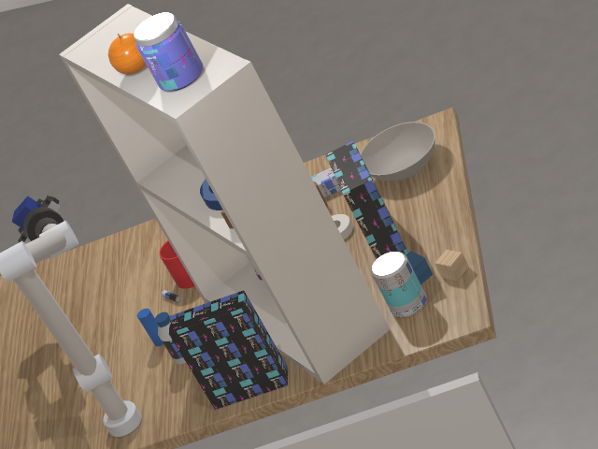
Prompt: Which is nearer in depth, the spot at (x=431, y=366) or the can at (x=398, y=284)?
Response: The can at (x=398, y=284) is nearer.

Prompt: Find the depth of the bowl at (x=399, y=151).
Response: Looks like 4.12 meters.

Prompt: I wonder if the jar at (x=167, y=51) is further away from the camera than the spot at (x=57, y=2). Reply YES or NO.
Response: NO.

Prompt: Out of the spot at (x=370, y=259) and the spot at (x=255, y=67), which one is the farther away?
Response: I think the spot at (x=255, y=67).

Prompt: Compare the depth of the spot at (x=592, y=438) and the cube at (x=451, y=265); which is closer to the camera?
Response: The cube at (x=451, y=265) is closest.

Prompt: Who is nearer to the camera, the spot at (x=225, y=441) or the spot at (x=276, y=311)?
Response: The spot at (x=276, y=311), by the look of it.

Prompt: How much distance lies between the cube at (x=451, y=265) and the bowl at (x=399, y=151), point to point?
Response: Around 0.49 meters, point to point.

